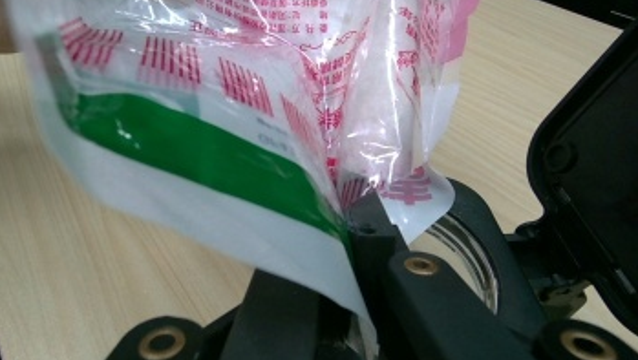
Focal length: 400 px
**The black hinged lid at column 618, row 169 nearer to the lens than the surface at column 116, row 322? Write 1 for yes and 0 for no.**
1

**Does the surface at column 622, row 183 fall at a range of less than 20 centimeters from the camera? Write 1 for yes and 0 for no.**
1

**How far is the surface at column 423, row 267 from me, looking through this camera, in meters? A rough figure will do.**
0.07 meters

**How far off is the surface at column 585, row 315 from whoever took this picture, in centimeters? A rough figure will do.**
21 centimeters

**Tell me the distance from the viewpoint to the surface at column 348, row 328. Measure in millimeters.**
80 millimeters

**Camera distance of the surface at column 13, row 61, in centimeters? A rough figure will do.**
33 centimeters

